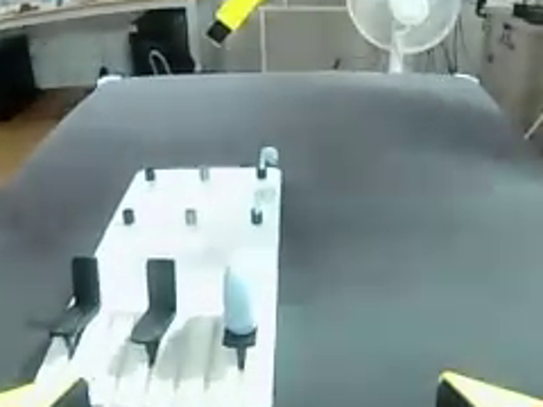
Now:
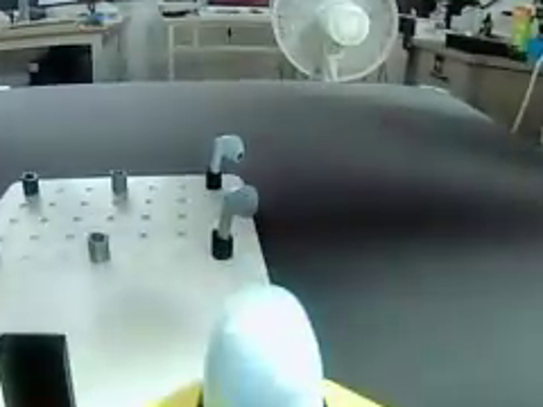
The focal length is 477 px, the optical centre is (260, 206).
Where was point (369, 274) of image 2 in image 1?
[337, 237]
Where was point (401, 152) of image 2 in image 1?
[402, 147]
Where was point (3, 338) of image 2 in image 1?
[148, 260]
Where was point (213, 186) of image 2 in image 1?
[261, 176]
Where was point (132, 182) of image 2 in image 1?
[212, 172]
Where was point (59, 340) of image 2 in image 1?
[172, 262]
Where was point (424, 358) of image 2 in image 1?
[347, 285]
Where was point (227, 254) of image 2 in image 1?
[259, 222]
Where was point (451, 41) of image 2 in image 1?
[518, 11]
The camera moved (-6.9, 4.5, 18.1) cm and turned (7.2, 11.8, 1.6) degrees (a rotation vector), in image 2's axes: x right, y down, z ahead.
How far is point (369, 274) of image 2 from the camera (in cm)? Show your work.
In image 1: (337, 237)
Lens distortion: small
Without the rotation = (337, 237) rotated by (-7.2, -11.8, -1.6) degrees = (240, 297)
Shift in x = 240 - 369 = -129 px
Pixels from centre = 240 - 260 = -20 px
Depth = (focal length * move right - pixels from centre * move ahead) / shift = (477 * (-6.9) - (-20) * 18.1) / (-129) = (-3291.3 - (-362)) / (-129) = -2929.3 / (-129) = 22.7 cm
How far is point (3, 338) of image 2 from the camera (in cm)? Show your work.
In image 1: (148, 260)
Lens distortion: too large to triangulate
Estimated depth ~ 11.6 cm
